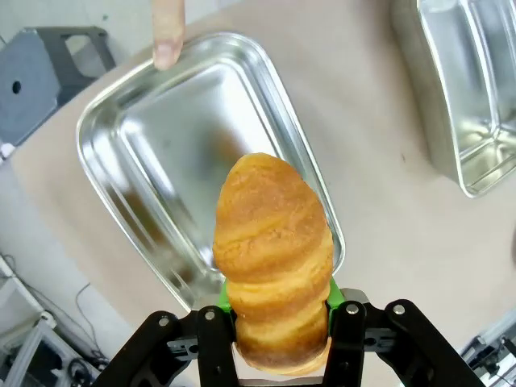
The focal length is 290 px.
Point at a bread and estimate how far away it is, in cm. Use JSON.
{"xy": [272, 245], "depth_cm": 9.8}
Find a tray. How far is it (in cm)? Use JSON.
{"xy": [162, 136], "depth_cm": 20.7}
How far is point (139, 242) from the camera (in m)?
0.185
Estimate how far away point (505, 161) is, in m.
0.213
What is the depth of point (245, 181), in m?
0.103
